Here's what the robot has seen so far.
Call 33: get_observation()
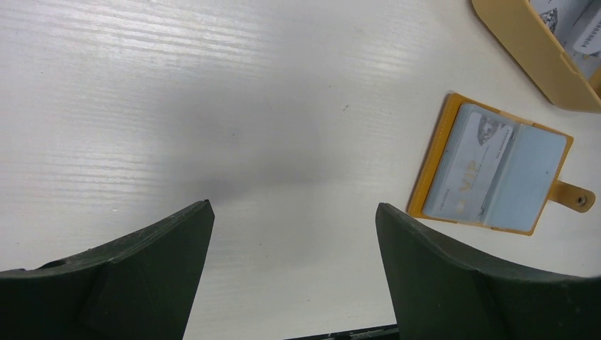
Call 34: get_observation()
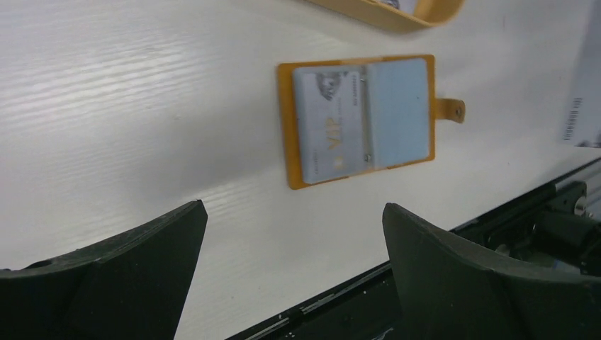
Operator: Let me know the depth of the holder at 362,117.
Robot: About 27.2 cm.
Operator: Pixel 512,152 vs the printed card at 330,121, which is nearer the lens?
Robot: The printed card at 330,121.
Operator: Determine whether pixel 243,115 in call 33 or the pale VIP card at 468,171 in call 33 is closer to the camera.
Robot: Pixel 243,115 in call 33.
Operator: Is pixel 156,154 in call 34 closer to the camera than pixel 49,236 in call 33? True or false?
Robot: False.
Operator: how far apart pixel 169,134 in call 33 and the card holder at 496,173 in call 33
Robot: About 26.2 cm.
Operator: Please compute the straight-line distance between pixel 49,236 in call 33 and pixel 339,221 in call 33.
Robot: About 18.9 cm.
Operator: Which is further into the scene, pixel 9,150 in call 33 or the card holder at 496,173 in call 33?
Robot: The card holder at 496,173 in call 33.
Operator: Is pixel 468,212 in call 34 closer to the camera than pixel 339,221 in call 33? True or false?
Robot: False.
